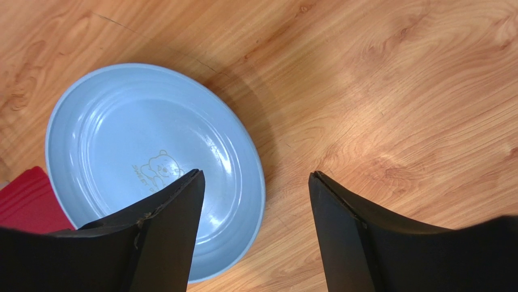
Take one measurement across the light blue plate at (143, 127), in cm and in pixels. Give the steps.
True size ~ 19.0 cm
Opposite edges: (52, 113), (262, 215)
Size in the image = sqrt((262 - 52)**2 + (215 - 113)**2) = 233 px
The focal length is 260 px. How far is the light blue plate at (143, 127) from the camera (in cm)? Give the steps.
Distance = focal length * true size / size in the image = 260 * 19.0 / 233 = 21.2 cm
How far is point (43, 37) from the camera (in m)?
0.23
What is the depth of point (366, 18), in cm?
18.1
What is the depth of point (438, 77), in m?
0.18
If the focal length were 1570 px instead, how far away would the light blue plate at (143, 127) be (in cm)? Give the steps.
Distance = focal length * true size / size in the image = 1570 * 19.0 / 233 = 128.0 cm
